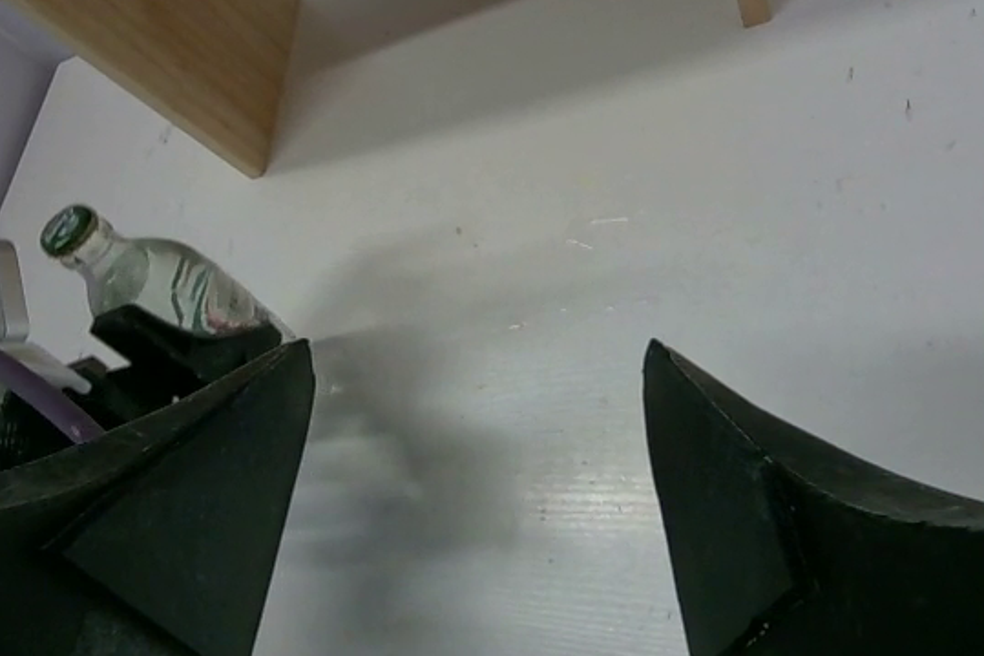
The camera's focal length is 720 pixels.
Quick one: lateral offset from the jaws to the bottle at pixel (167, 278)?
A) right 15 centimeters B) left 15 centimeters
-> B) left 15 centimeters
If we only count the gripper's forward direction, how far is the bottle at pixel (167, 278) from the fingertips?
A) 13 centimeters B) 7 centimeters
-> A) 13 centimeters
